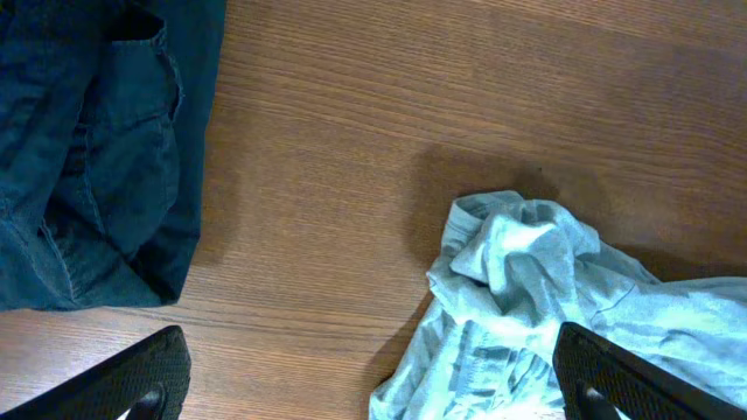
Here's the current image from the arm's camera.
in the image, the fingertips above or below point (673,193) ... Below
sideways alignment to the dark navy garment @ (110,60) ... 132 millimetres to the left
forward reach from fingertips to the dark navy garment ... 131 millimetres
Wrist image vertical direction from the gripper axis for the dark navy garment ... Up
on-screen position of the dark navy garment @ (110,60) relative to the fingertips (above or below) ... Above
